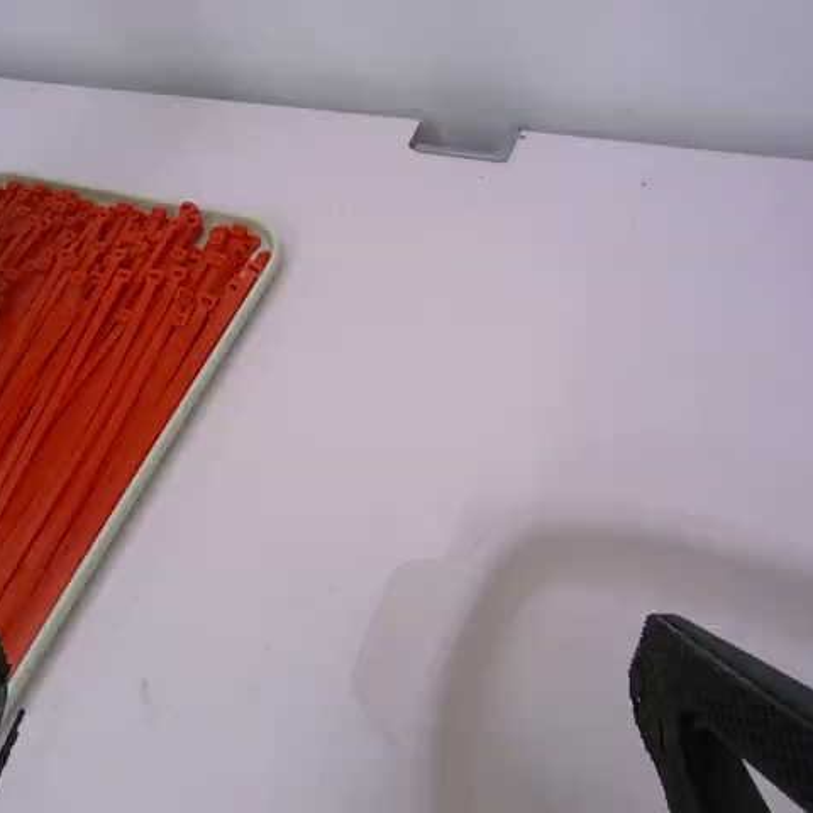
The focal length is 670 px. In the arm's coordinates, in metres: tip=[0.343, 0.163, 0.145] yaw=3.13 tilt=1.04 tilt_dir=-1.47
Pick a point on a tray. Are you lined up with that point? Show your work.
Tray: pixel (170, 432)
Spot straight below the gripper: (418, 770)
Offset right in the image ~ -0.109 m
Offset up in the image ~ 0.151 m
Image right, in the arm's axes = (cos(yaw), sin(yaw)) = (cos(3.13), sin(3.13)) = (-1.000, 0.012)
Image up, in the arm's axes = (-sin(yaw), cos(yaw)) = (-0.012, -1.000)
Move = offset right * image right + offset up * image up = -0.109 * (-1.000, 0.012) + 0.151 * (-0.012, -1.000) = (0.107, -0.152) m
Target = tip + move = (0.343, 0.163) + (0.107, -0.152) = (0.450, 0.011) m
Distance to move = sqrt(0.107**2 + (-0.152)**2) = 0.186 m
Lined up (within 0.02 m)? 0.186 >= 0.02, so no
